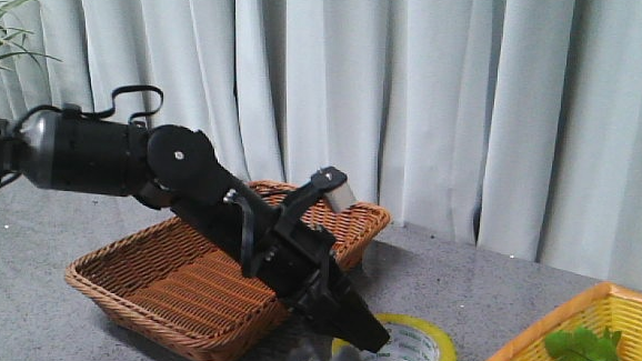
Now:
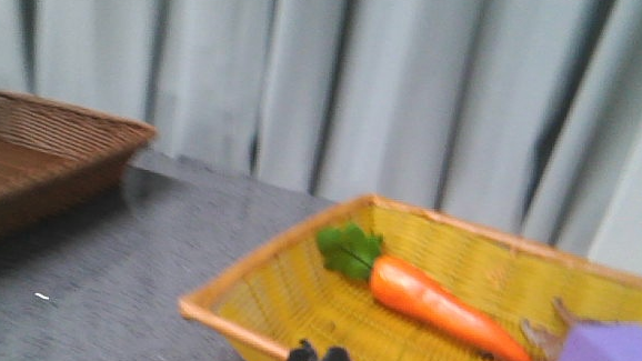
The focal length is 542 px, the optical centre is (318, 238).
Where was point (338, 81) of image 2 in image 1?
[564, 152]
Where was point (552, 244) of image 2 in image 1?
out of view
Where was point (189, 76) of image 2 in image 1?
[414, 158]
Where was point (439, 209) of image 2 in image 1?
out of view
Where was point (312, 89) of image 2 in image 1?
[536, 163]
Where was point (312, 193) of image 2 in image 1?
[539, 262]
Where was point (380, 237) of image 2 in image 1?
[617, 334]
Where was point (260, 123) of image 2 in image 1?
[482, 195]
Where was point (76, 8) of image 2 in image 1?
[318, 105]
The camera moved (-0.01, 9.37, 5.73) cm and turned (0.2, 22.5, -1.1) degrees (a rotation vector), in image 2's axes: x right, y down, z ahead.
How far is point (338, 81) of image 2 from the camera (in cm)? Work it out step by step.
Match in image 1: (564, 152)
Lens distortion: small
Corrected for the turn = (564, 152) rotated by (-0.2, -22.5, 1.1) degrees = (337, 164)
Disparity in y = 164 − 81 = 83 px
Pixels from centre = 164 − 238 = -74 px
Depth = (focal length × move down − pixels from centre × move ahead) / disparity = (542 × 9.37 − (-74) × 5.73) / 83 = (5078.54 − (-424.02)) / 83 = 5502.56 / 83 = 66.3 cm
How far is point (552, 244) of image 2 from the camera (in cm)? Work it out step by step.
Match in image 1: out of view, so can't triangulate
Estimated depth ≈ 67.9 cm
